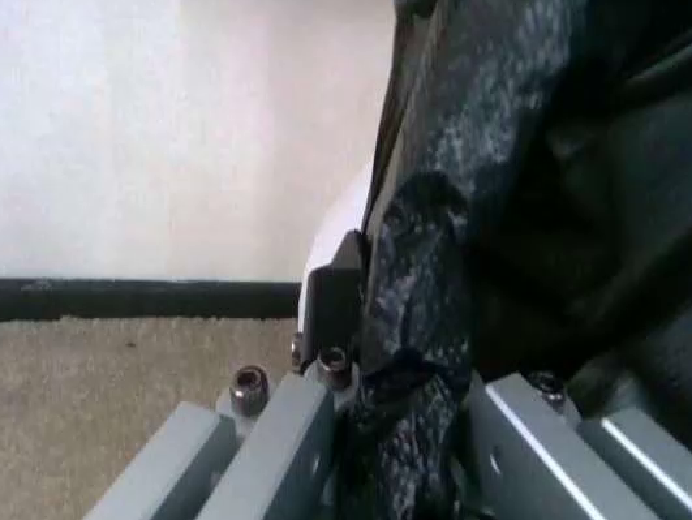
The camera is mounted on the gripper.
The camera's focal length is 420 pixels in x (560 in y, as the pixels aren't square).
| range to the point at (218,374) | 52.4 cm. |
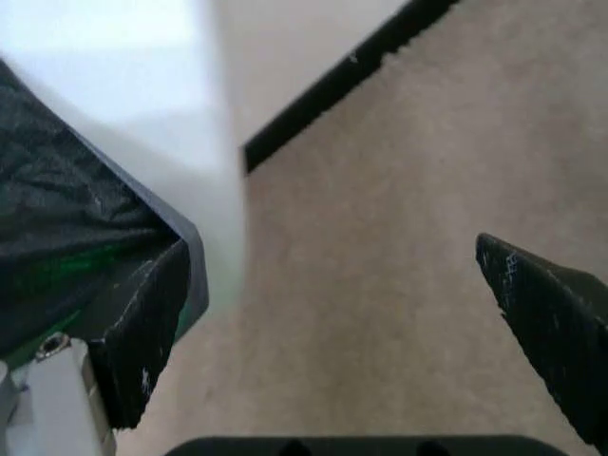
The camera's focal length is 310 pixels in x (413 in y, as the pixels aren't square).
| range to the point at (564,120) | 35.6 cm. |
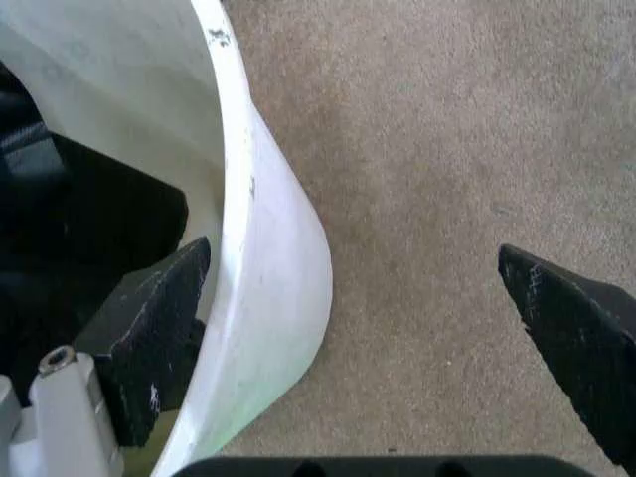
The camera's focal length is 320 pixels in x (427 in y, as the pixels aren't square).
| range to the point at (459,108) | 35.9 cm. |
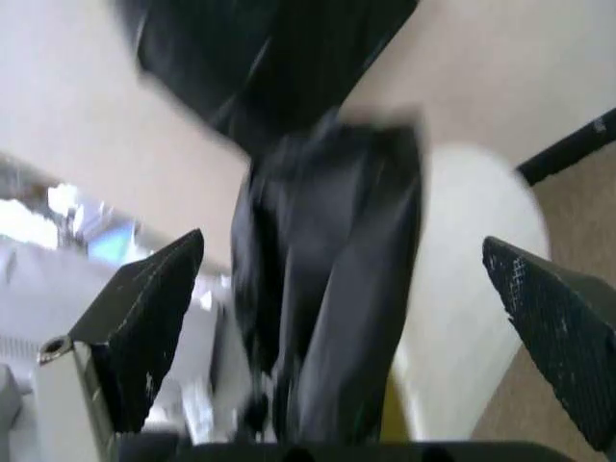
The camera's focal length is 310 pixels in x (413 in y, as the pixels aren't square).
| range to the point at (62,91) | 50.4 cm. |
